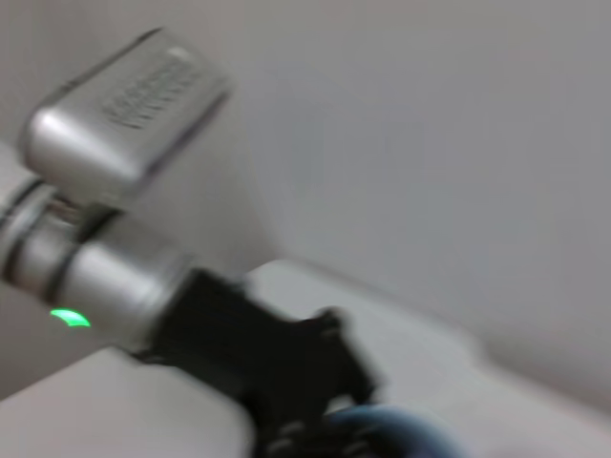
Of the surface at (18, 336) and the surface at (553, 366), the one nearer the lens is the surface at (553, 366).
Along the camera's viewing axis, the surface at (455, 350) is 21.9 inches out.
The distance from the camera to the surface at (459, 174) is 19.3 inches.
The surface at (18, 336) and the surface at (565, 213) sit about 40.6 inches from each other.
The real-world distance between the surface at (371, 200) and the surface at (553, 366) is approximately 8.9 inches.
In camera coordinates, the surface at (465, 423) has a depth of 18.3 inches.
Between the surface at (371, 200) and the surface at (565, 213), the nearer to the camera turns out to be the surface at (565, 213).
